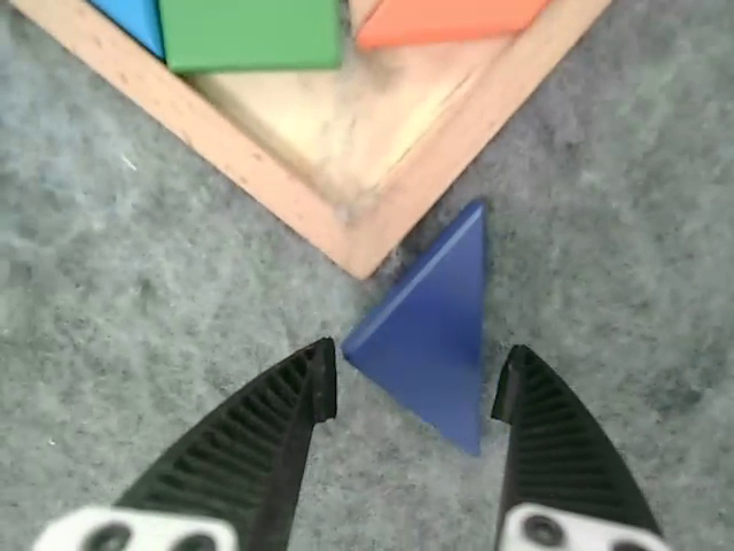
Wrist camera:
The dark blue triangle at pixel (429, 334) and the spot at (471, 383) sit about 1.7 cm from each other.
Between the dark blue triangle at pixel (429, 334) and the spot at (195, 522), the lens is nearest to the spot at (195, 522).
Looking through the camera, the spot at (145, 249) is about 12.9 cm away.
